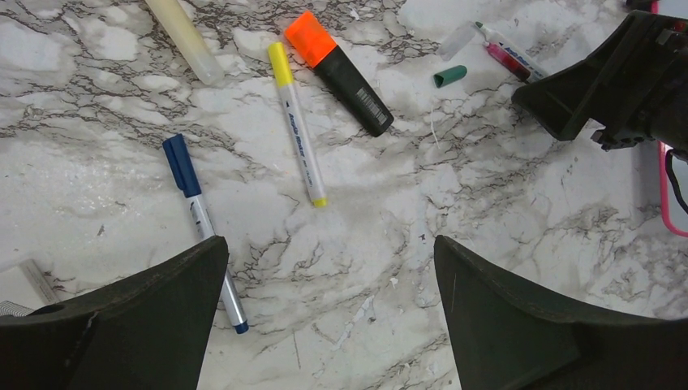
> Suppose the blue cap seen at (173,144) is to be moved into the green cap seen at (452,75)'s column of the photo. Is the needed shift toward the left?
(A) no (B) yes
(A) no
> Exchanging the green cap seen at (452,75) with the blue cap seen at (173,144), does the blue cap seen at (173,144) travel toward the image's left or right side?
(A) right (B) left
(A) right
